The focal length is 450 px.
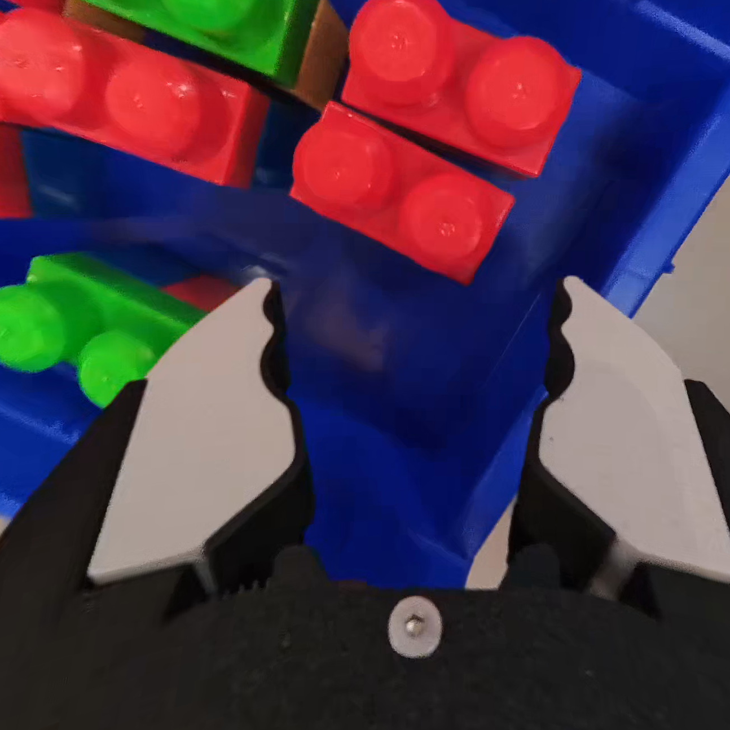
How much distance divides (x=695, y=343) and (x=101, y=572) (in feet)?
0.73

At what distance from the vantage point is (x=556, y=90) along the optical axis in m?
0.10

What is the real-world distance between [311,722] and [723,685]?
40mm

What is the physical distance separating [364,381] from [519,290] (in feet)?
0.28

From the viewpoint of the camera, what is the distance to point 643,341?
0.296 ft

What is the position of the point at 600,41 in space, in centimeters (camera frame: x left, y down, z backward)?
(-8.0, -11.0, -13.3)

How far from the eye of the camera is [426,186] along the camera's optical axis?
11.5 cm

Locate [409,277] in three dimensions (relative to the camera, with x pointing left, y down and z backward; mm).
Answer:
(-22, -41, -199)

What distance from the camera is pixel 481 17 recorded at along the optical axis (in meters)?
0.15

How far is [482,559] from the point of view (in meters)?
0.25

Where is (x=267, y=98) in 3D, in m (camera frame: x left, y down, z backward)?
(0.031, -0.088, -0.145)

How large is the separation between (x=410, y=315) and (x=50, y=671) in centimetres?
16.7

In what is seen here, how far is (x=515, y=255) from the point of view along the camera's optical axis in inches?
7.37

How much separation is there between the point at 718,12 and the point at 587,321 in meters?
0.09

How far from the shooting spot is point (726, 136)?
11.7 cm

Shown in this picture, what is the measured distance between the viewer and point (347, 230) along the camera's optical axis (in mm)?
197

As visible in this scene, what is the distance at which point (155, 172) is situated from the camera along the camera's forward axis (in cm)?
20.3
